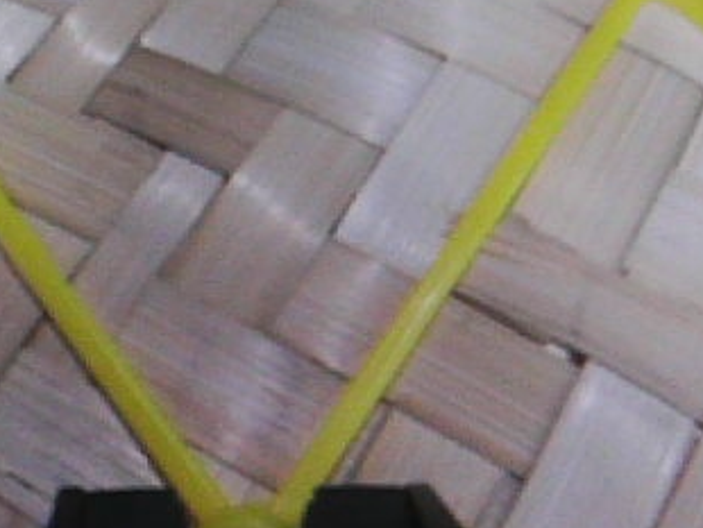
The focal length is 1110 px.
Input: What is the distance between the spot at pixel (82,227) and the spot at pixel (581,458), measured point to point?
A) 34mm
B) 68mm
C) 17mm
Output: B)
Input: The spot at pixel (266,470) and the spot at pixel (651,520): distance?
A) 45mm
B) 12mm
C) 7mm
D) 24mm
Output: A)
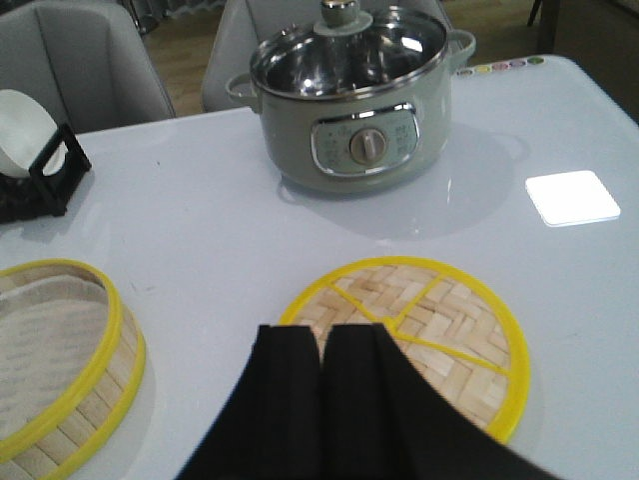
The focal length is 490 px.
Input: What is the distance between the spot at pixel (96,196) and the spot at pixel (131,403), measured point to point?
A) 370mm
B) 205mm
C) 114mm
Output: A)
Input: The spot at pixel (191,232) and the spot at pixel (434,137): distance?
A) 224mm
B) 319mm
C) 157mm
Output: B)
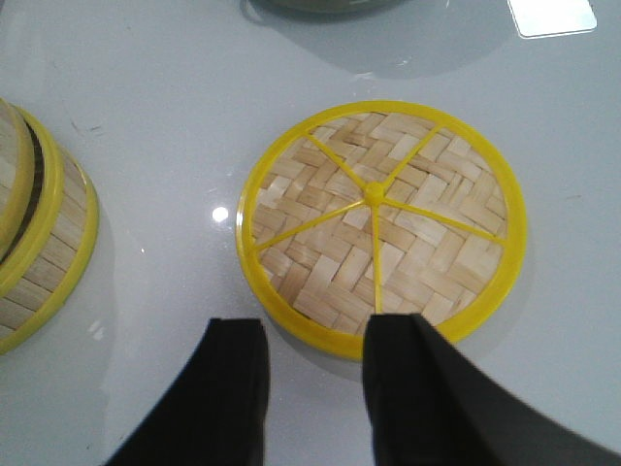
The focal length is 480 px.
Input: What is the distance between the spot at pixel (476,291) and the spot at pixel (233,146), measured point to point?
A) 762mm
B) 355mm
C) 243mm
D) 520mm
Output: C)
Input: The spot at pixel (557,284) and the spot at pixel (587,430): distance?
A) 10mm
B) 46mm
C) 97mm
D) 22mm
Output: C)
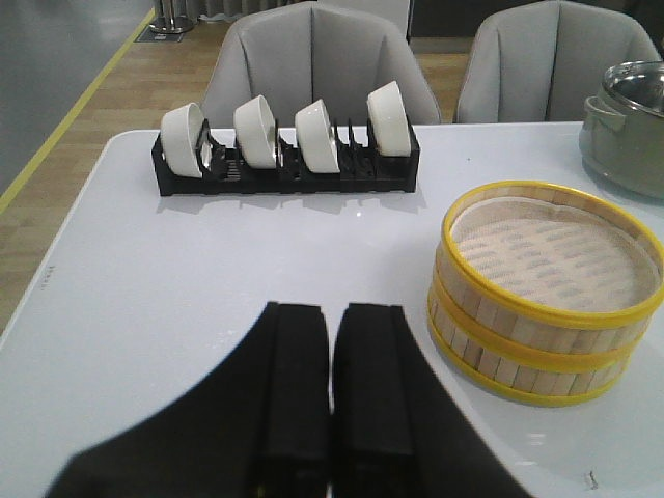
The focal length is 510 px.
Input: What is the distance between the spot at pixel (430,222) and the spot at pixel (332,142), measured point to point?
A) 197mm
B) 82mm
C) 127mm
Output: A)
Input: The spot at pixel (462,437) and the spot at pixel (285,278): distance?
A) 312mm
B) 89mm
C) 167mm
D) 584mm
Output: D)
